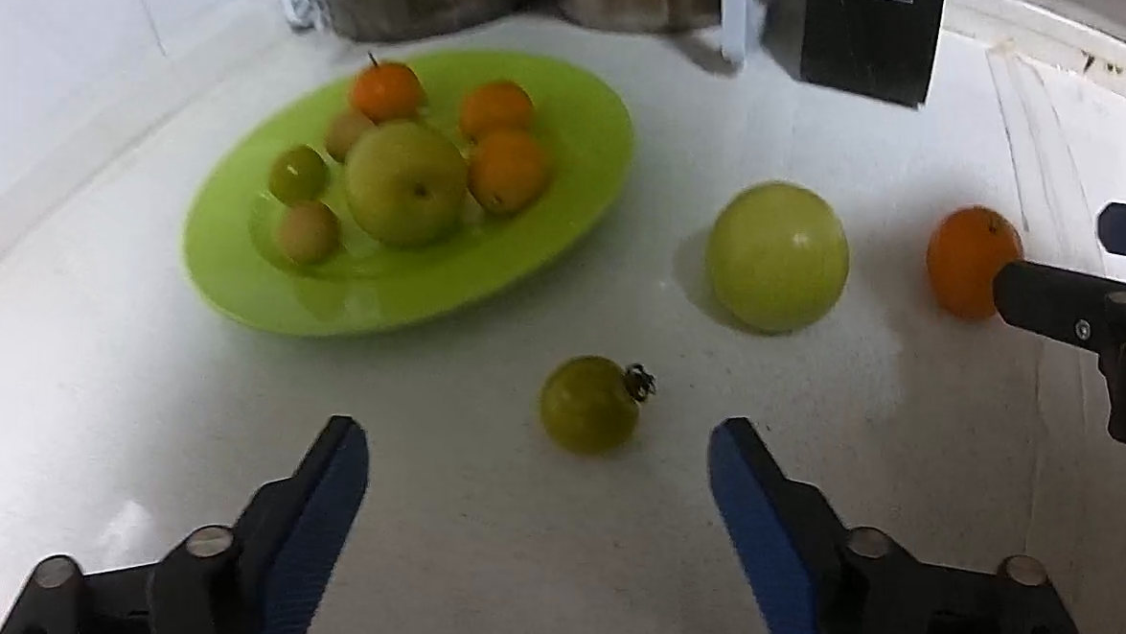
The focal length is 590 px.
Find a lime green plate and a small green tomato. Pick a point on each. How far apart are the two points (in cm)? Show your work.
Lime green plate: pixel (573, 157), depth: about 26.0 cm
Small green tomato: pixel (592, 404), depth: about 15.8 cm
Gap across the image: about 8.7 cm
Depth gap = 26.0 - 15.8 = 10.2 cm
Total distance = sqrt(gap across the image^2 + depth gap^2) = sqrt(8.7^2 + 10.2^2) = 13.4 cm
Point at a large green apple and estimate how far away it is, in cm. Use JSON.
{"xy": [777, 257], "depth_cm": 17.1}
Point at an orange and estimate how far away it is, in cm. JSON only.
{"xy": [970, 260], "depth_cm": 16.7}
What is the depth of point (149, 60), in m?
0.390
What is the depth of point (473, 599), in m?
0.142
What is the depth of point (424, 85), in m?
0.336
